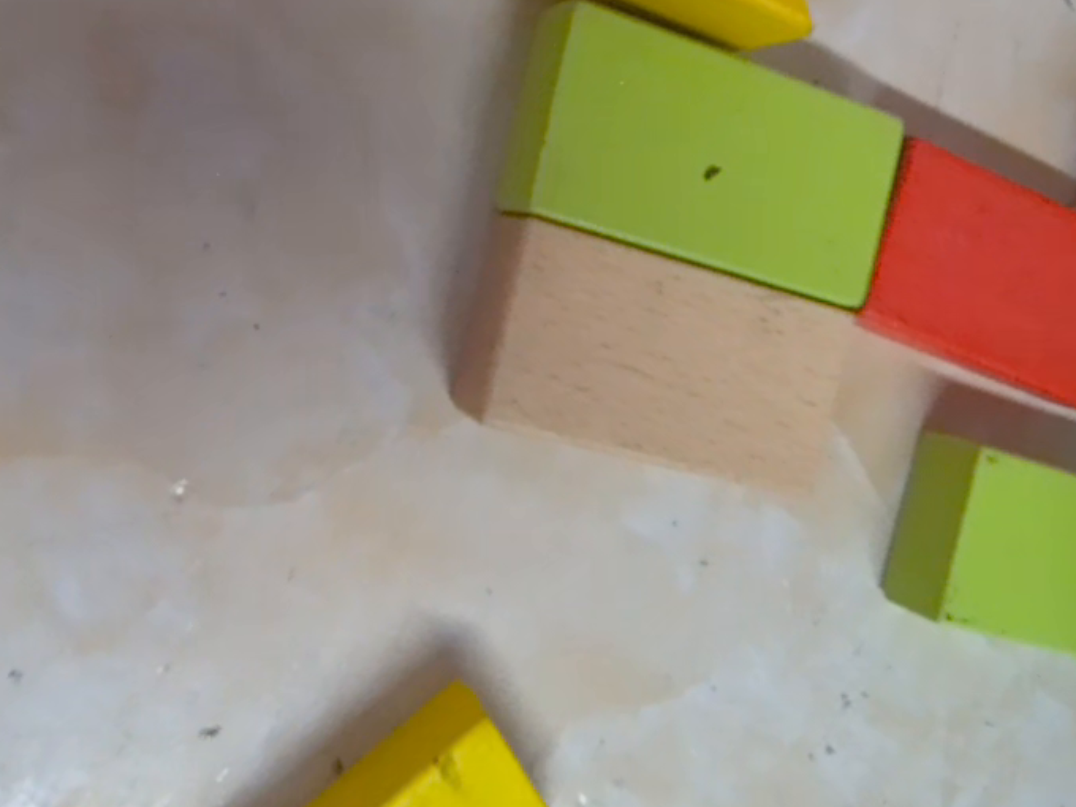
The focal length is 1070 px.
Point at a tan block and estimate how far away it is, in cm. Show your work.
Location: (665, 361)
Edges: (629, 453), (680, 262)
Size in pixels = sqrt((680 - 629)**2 + (453 - 262)**2) = 198 px
Actual size ~ 2.8 cm
Depth = focal length * actual size / size in pixels = 1070 * 2.8 / 198 = 15.1 cm
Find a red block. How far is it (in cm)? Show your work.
Location: (1013, 288)
Edges: (979, 371), (1044, 196)
Size in pixels = sqrt((1044 - 979)**2 + (371 - 196)**2) = 187 px
Actual size ~ 3.0 cm
Depth = focal length * actual size / size in pixels = 1070 * 3.0 / 187 = 17.2 cm
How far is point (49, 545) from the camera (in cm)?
15.1
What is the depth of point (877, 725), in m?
0.197
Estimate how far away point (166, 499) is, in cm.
15.5
